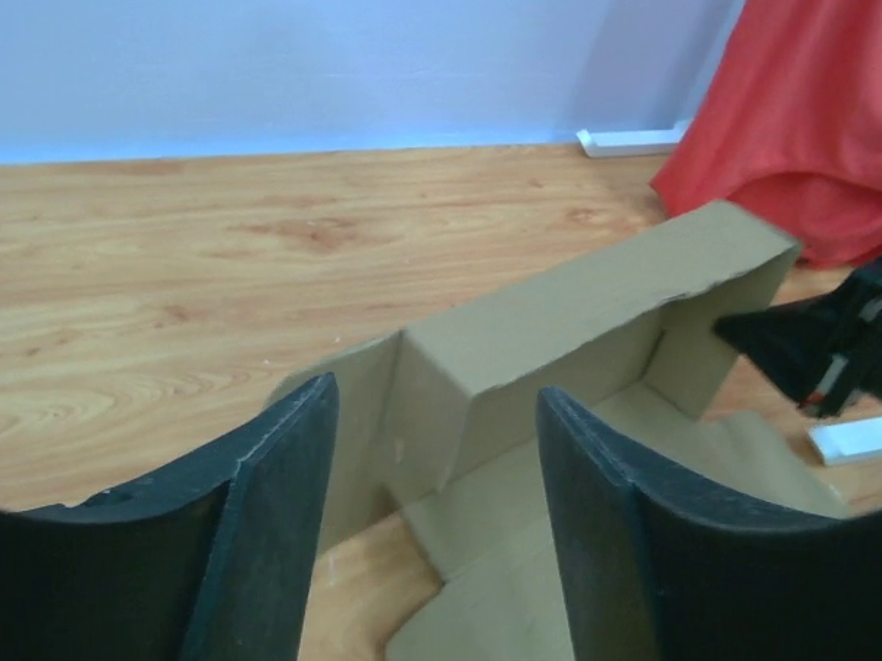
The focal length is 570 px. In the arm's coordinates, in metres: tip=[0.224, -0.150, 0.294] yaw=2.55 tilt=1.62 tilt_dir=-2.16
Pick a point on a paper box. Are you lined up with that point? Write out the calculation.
Paper box: pixel (608, 326)
Spot straight below the gripper: (372, 655)
Gap right in the picture ≈ 0.104 m
Gap up in the picture ≈ 0.122 m
Picture right, in the arm's axes = (cos(yaw), sin(yaw)) = (cos(2.55), sin(2.55)) = (-0.830, 0.558)
Picture up, in the arm's axes = (-sin(yaw), cos(yaw)) = (-0.558, -0.830)
Move = gap right · picture right + gap up · picture up = 0.104 · (-0.830, 0.558) + 0.122 · (-0.558, -0.830) = (-0.154, -0.043) m
Goal = tip + move = (0.224, -0.150) + (-0.154, -0.043) = (0.070, -0.193) m
Length of the move = √((-0.154)² + (-0.043)²) = 0.160 m
Lined up (within 0.02 m)? 0.160 ≥ 0.02, so no
